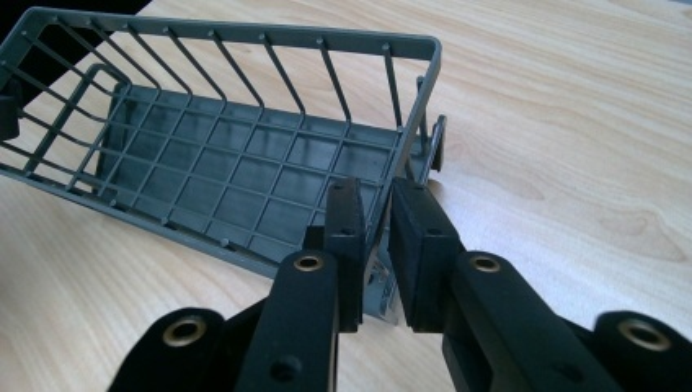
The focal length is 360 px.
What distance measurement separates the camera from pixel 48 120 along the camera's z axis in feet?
1.100

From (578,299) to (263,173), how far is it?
0.579ft

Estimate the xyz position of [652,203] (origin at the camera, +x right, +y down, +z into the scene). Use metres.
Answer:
(0.162, 0.004, 0.185)

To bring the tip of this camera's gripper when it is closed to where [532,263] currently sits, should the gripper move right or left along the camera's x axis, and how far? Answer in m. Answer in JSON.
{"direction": "right", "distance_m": 0.089}

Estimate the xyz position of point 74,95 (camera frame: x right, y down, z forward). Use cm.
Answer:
(-17.8, -6.6, 23.0)

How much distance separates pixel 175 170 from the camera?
0.723 ft

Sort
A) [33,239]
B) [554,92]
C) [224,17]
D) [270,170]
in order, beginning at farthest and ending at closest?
[224,17] > [33,239] > [554,92] > [270,170]

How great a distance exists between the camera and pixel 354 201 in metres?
0.092

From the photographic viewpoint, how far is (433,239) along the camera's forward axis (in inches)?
2.93

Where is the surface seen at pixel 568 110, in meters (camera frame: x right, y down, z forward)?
(0.140, -0.054, 0.221)

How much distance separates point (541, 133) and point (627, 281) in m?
0.094

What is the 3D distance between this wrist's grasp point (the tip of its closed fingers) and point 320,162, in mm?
92

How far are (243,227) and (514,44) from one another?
0.226 m

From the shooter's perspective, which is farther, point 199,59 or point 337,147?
point 199,59

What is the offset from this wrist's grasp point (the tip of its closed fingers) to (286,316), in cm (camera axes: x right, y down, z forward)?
(-1.8, 1.3, -5.5)

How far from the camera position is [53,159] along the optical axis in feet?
1.011

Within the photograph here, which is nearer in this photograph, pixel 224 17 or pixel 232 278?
pixel 232 278

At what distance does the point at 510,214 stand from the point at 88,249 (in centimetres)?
28.5

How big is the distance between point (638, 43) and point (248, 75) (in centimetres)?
28.4

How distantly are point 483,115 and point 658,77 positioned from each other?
105 mm

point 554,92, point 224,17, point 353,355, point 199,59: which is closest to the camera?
point 353,355

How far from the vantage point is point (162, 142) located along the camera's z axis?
0.233m

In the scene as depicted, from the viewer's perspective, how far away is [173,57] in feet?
1.105

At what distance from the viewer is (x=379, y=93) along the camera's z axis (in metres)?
0.260

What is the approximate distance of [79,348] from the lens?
0.721ft

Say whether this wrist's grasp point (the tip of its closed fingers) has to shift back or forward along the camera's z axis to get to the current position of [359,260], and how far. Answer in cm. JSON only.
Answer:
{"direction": "back", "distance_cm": 3.5}

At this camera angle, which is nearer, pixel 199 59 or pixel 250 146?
pixel 250 146
